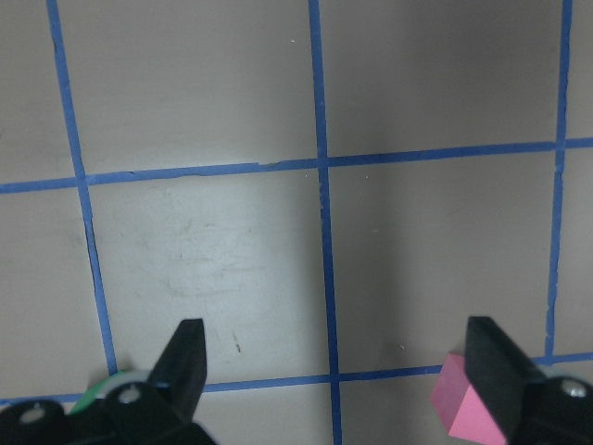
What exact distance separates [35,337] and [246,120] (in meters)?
0.321

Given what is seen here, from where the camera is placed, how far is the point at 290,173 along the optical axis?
431 millimetres

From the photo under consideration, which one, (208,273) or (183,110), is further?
(208,273)

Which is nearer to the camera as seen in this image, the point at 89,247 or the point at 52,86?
the point at 52,86

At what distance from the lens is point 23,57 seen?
1.314ft

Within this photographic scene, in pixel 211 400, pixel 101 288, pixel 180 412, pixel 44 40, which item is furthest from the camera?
pixel 211 400

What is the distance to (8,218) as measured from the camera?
0.431 metres

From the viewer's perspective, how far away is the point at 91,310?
0.454 metres

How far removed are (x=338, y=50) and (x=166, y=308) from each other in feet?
1.025

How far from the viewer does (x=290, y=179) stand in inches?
17.00

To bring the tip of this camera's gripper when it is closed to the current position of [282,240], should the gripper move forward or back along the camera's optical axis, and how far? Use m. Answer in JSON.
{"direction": "forward", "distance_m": 0.286}

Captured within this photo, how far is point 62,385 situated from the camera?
471mm

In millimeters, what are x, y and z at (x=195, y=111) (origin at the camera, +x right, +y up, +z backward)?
(-105, 105, -416)

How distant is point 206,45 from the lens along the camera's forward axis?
404 mm

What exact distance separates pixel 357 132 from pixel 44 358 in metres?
0.408

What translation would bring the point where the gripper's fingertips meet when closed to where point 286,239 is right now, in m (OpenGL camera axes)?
(-0.029, 0.019, -0.286)

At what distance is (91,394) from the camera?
45.8cm

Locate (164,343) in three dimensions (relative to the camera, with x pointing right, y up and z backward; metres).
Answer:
(-0.150, -0.132, -0.465)

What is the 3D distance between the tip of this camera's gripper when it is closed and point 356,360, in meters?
0.339

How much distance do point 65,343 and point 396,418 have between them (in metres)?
0.372

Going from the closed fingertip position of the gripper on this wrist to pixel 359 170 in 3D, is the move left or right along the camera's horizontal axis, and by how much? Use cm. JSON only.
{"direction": "right", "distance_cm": 4.4}

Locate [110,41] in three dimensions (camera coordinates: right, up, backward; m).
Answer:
(-0.179, 0.166, -0.400)

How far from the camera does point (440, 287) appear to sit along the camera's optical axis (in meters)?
0.461

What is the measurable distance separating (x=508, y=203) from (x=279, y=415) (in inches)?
13.30

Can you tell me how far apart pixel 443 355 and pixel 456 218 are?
15.4cm

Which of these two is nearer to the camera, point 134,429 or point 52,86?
point 134,429

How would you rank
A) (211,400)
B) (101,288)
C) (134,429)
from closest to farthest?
(134,429) < (101,288) < (211,400)
